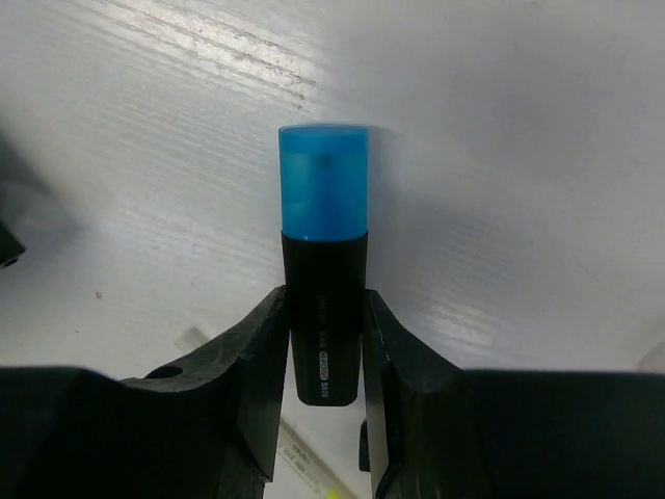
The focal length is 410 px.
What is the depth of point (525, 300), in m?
0.16
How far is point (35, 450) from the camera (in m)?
0.03
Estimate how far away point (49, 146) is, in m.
0.14
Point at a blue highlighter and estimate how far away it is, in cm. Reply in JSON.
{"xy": [322, 156], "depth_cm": 11.3}
